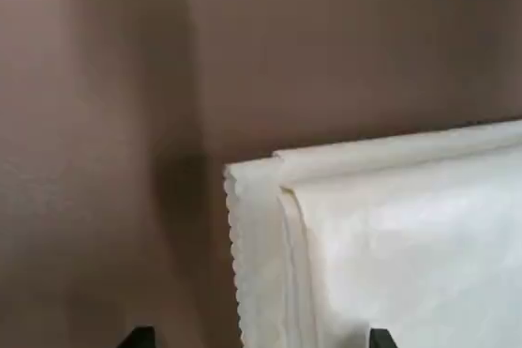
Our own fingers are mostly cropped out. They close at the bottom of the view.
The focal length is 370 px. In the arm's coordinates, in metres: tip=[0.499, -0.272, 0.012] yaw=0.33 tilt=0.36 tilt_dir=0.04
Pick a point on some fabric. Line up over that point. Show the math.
Fabric: pixel (439, 238)
Going straight down, the gripper lands at: (263, 333)
Offset right in the picture ~ 0.079 m
Offset up in the picture ~ 0.037 m
Picture right, in the arm's axes = (cos(yaw), sin(yaw)) = (cos(0.33), sin(0.33)) = (0.946, 0.324)
Picture up, in the arm's axes = (-sin(yaw), cos(yaw)) = (-0.324, 0.946)
Move = offset right * picture right + offset up * picture up = 0.079 * (0.946, 0.324) + 0.037 * (-0.324, 0.946) = (0.063, 0.061) m
New position = tip + move = (0.499, -0.272) + (0.063, 0.061) = (0.562, -0.211) m
Length of the move = sqrt(0.063**2 + 0.061**2) = 0.088 m
Lined up before moving (within 0.02 m)? 0.088 >= 0.02, so no
